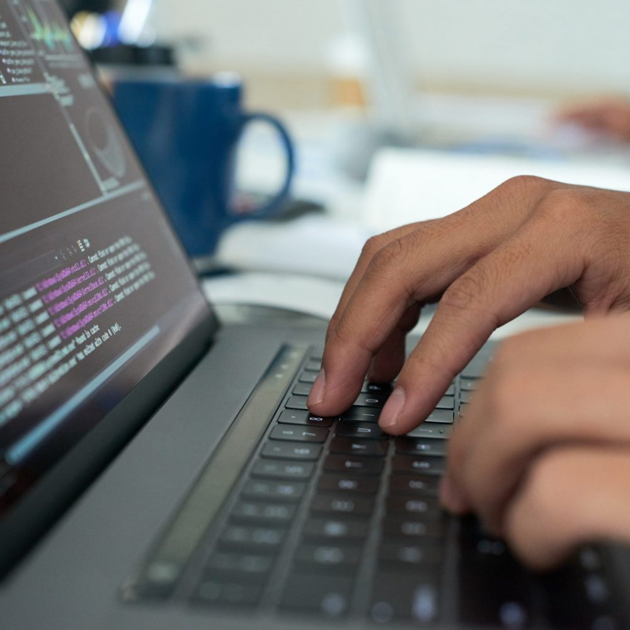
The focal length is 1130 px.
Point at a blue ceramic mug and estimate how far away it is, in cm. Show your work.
Pixel: (194, 150)
Opposite edges: (154, 78), (231, 223)
Size in pixels = sqrt((231 - 154)^2 + (223 - 78)^2) = 164 px
Real size: about 8.5 cm
Distance from the camera = focal length * real size / size in pixels = 1130 * 8.5 / 164 = 58.6 cm
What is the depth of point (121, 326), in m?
0.38
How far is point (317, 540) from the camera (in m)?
0.30
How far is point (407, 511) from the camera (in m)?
0.31
